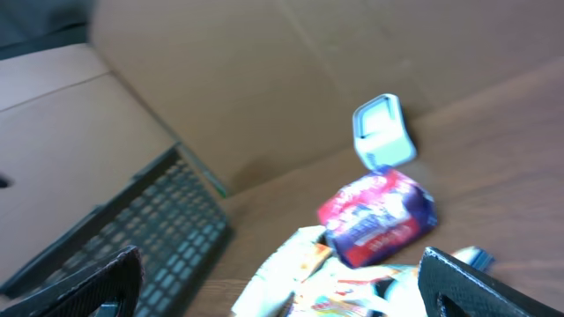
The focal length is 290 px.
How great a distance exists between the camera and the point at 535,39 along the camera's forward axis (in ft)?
1.471

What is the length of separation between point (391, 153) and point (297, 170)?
1.249 ft

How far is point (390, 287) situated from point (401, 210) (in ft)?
0.394

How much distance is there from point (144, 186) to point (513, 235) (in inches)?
24.08

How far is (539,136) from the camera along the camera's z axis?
1.125 ft

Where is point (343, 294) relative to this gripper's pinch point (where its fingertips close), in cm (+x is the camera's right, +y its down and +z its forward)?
(6.2, 9.9, 18.2)

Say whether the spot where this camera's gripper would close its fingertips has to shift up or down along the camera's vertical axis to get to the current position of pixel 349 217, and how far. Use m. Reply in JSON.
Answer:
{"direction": "down", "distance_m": 0.039}

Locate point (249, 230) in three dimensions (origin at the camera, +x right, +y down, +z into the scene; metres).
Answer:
(-0.074, 0.183, 0.715)

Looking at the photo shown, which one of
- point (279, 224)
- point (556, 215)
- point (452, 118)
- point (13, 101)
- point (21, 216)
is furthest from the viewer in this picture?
point (13, 101)

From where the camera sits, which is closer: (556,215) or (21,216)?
(556,215)

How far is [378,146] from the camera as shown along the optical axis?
0.495m

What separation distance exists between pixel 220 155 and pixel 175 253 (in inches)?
18.57

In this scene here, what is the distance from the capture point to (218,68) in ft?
2.623

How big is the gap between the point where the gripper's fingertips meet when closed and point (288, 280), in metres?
0.343

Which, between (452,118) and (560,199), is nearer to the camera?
(560,199)

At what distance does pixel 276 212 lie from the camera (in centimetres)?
69.1

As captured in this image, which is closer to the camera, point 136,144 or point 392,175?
point 392,175

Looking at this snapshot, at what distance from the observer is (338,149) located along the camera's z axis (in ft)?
2.462

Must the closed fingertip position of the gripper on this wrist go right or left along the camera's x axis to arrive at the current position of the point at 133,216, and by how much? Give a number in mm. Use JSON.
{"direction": "left", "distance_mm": 294}

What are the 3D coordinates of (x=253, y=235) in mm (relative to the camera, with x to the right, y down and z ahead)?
(-62, 186, 678)

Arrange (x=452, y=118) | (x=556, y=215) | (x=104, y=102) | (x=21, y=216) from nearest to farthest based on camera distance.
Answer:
(x=556, y=215), (x=452, y=118), (x=21, y=216), (x=104, y=102)

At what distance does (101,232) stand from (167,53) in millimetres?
569

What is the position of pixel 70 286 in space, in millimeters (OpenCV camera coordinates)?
(-48, 30, 66)

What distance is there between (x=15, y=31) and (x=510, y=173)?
50.29 inches

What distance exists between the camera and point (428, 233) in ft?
1.110

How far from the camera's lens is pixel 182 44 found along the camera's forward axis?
81.6cm

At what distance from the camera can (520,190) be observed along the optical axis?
0.992ft
